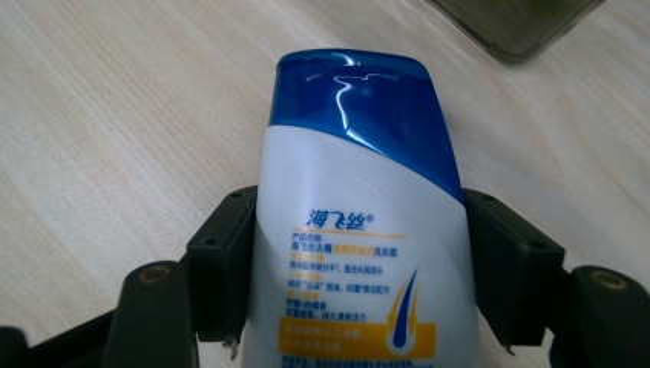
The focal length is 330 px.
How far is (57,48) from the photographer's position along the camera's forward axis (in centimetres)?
12.0

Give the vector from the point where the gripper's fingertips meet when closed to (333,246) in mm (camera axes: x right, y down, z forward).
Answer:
(-7, 6, -47)

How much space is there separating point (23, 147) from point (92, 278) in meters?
0.052

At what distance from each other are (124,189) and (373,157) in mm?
88

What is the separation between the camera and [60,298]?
0.106 meters

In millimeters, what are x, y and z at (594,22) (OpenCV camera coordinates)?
(98, -59, 121)

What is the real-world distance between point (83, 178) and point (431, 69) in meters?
0.126

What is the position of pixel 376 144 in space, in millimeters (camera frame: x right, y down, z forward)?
(11, -8, 70)

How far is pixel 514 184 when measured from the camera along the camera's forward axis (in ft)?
0.366

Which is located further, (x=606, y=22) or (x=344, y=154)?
(x=606, y=22)

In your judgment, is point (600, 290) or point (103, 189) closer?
point (600, 290)

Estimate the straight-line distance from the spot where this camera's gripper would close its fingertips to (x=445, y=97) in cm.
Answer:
5.0

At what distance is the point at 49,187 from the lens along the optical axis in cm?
11.2

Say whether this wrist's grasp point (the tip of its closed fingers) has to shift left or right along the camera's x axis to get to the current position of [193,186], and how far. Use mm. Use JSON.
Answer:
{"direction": "left", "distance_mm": 53}

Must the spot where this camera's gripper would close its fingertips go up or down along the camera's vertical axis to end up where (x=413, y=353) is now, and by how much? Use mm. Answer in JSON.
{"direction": "down", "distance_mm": 31}

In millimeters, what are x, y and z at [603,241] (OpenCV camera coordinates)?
(91, 19, 108)

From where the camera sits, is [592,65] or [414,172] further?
[592,65]

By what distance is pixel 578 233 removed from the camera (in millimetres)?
109

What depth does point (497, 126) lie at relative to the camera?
0.376ft

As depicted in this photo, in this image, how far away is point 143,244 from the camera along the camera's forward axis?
4.28 inches

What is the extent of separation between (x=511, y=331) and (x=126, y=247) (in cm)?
11.2

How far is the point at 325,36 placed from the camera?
0.120m

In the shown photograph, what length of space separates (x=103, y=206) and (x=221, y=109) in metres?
0.051

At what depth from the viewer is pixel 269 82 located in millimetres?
118

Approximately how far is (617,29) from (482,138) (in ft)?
0.217
